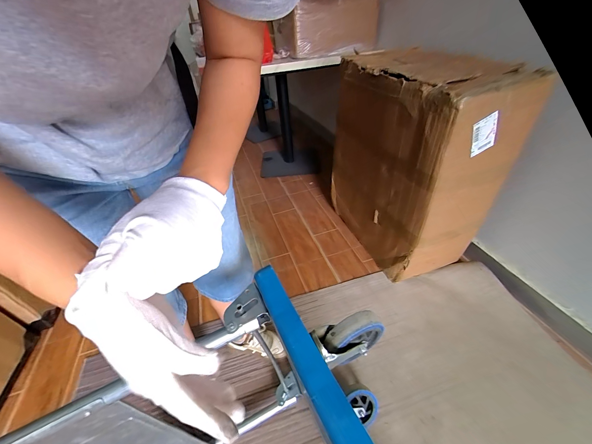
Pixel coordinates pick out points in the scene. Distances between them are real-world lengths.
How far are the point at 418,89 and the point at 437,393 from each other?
891mm

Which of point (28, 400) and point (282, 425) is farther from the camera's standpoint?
point (28, 400)

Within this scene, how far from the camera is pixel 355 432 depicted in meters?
0.271

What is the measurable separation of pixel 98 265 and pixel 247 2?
26.6cm

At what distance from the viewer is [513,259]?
867 millimetres

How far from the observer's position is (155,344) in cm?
18.5

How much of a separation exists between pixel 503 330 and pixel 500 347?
8.2 cm

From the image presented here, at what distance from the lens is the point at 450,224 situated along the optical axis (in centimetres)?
96.0

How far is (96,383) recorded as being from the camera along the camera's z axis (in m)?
0.846

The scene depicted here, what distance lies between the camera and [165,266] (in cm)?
20.0

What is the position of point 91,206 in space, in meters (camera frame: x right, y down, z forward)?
(-0.324, -0.025, 0.397)

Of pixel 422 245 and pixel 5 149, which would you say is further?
pixel 422 245

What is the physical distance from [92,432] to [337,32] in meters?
1.507

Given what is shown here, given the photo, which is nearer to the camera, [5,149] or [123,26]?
[123,26]

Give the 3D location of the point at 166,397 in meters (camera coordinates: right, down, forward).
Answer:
(-0.101, 0.137, 0.195)

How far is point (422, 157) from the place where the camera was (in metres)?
0.690

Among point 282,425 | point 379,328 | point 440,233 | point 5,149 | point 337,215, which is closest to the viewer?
point 5,149

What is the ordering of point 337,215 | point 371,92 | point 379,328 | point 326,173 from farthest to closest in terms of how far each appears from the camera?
point 326,173 > point 337,215 > point 371,92 > point 379,328

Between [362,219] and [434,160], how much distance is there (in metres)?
0.481

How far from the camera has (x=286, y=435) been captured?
2.343 feet

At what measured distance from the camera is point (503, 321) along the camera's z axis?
37.64 inches

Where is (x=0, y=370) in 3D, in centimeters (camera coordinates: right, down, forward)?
(-96.9, 48.6, 82.2)

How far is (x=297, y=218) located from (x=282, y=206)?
153 millimetres
